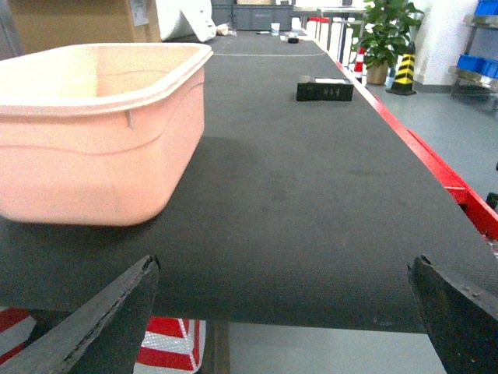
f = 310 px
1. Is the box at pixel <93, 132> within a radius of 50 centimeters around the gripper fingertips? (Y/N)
Y.
